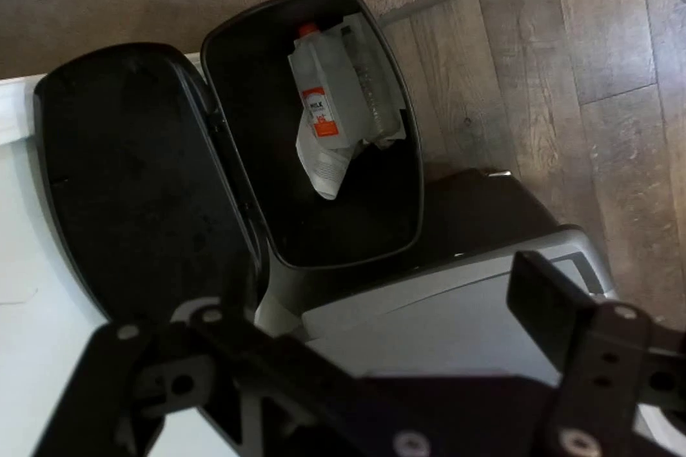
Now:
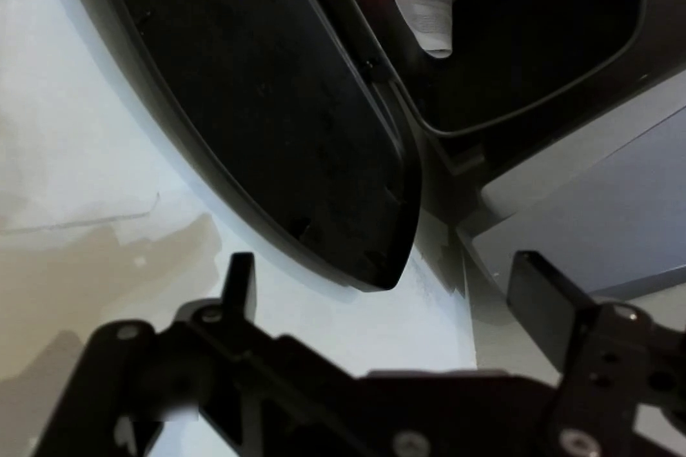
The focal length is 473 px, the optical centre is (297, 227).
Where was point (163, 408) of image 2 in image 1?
on the gripper
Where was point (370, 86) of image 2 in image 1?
[246, 219]
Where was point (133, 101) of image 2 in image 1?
[42, 230]
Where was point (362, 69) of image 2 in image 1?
[241, 208]
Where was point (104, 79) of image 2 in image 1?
[26, 216]
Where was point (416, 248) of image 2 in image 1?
hidden
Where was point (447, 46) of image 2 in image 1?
[333, 191]
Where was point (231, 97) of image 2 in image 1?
[119, 225]
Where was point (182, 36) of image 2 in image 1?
[93, 186]
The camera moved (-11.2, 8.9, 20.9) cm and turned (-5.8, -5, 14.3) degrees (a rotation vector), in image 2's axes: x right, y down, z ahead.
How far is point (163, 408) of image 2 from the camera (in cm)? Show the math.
In image 1: it moves with the camera, so can't triangulate
Depth by eye ≈ 11.4 cm
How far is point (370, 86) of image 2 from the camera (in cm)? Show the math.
In image 1: (246, 219)
Lens distortion: small
Without the rotation = (246, 219) rotated by (5.8, 5, -14.3) degrees = (281, 179)
Disparity in y = 179 - 86 = 93 px
Pixels from centre = 179 - 227 = -48 px
Depth = (focal length · move down - pixels from centre · move ahead) / disparity = (473 · 8.9 - (-48) · 20.9) / 93 = (4209.7 - (-1003.2)) / 93 = 5212.9 / 93 = 56.1 cm
